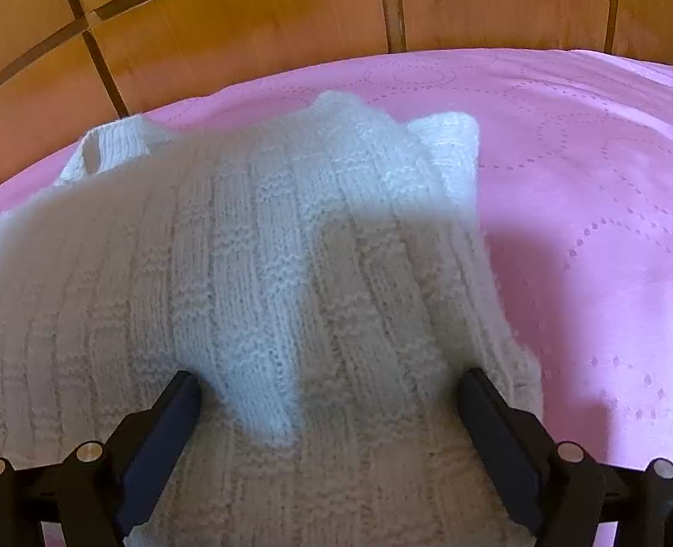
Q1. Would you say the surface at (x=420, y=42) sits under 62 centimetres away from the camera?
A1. yes

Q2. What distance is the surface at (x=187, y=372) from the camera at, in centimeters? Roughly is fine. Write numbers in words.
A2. eleven centimetres

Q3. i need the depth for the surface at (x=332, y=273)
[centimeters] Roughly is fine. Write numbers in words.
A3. twelve centimetres

